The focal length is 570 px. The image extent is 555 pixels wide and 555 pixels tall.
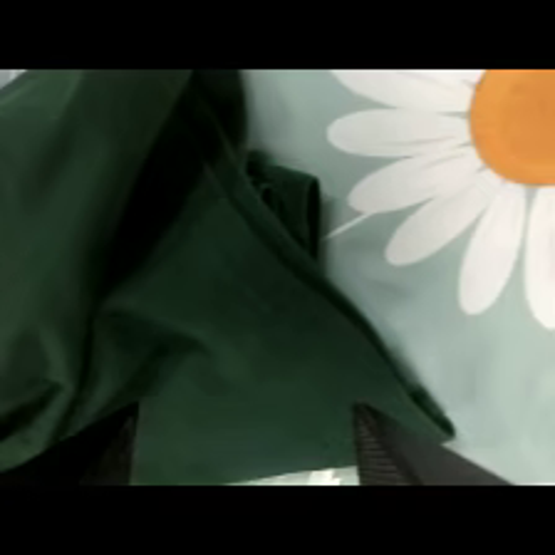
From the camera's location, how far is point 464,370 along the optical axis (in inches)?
8.06

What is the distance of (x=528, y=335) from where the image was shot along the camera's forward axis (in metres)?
0.19

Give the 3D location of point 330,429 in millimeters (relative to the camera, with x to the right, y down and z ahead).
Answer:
(37, 51, 236)

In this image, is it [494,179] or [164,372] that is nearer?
[494,179]

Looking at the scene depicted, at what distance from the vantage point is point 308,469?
250 mm

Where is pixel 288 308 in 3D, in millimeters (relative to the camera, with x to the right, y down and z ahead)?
(19, 0, 222)

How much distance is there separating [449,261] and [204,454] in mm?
146

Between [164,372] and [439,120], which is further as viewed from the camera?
[164,372]

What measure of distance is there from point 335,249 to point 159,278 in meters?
0.07

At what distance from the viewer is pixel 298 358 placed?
229 mm

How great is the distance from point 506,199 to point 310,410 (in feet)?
0.36

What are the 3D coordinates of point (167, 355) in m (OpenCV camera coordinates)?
(-0.033, 0.021, 0.253)

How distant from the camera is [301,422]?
0.791 ft

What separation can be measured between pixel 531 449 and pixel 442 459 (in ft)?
0.26

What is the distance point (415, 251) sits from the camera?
0.644 feet

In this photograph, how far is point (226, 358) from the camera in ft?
0.79

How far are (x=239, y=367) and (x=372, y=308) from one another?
6.4 cm

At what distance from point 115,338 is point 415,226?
135mm

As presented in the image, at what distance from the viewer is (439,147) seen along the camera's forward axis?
179 mm

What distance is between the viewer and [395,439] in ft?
0.53

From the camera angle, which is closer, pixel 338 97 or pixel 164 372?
pixel 338 97
